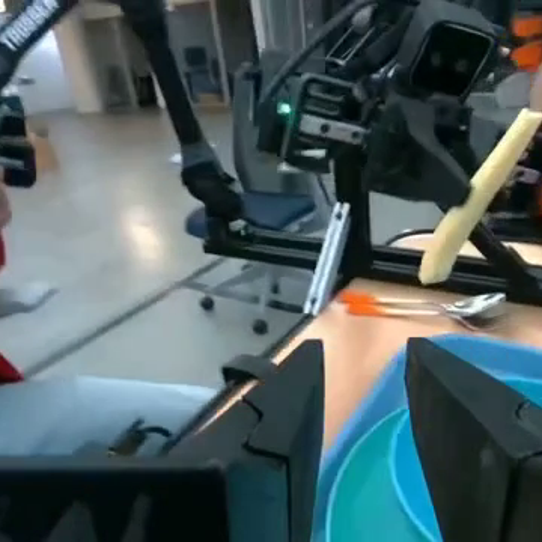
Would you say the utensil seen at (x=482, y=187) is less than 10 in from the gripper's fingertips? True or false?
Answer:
true
